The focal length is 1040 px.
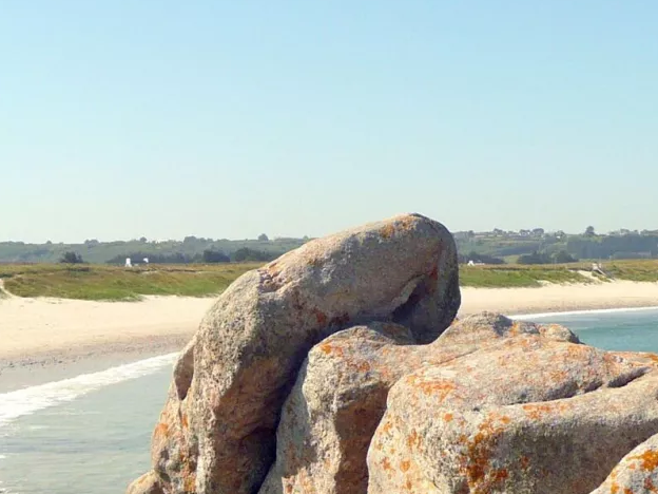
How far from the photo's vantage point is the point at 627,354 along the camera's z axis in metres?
10.9

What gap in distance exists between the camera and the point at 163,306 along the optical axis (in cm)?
7779

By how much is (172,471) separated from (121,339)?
156 ft

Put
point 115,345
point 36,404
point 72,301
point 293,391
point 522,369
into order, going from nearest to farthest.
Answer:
point 522,369 < point 293,391 < point 36,404 < point 115,345 < point 72,301

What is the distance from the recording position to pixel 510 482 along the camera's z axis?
9261 mm

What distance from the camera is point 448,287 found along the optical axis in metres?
14.9

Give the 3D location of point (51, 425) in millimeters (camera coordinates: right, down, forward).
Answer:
(-8836, 5703, 32966)

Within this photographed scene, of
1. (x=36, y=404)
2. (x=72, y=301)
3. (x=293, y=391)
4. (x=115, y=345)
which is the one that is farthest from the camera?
(x=72, y=301)

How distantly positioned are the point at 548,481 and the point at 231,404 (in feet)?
16.8

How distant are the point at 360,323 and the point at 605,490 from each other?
561 centimetres

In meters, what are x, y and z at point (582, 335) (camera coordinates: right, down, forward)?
(16.27, 5.70, 67.01)

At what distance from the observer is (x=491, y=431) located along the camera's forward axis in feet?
30.6

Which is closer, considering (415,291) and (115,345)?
(415,291)

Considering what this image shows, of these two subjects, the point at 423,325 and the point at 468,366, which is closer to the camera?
the point at 468,366

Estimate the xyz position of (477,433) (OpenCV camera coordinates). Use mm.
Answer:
(1332, 1682, 9378)

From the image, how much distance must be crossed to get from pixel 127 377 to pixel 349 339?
112ft

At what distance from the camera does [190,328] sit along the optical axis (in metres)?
66.3

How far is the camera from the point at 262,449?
13.6m

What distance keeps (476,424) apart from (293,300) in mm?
4342

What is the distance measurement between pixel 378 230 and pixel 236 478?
3800 millimetres

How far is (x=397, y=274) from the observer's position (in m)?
14.2

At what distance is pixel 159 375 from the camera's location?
45.9 m
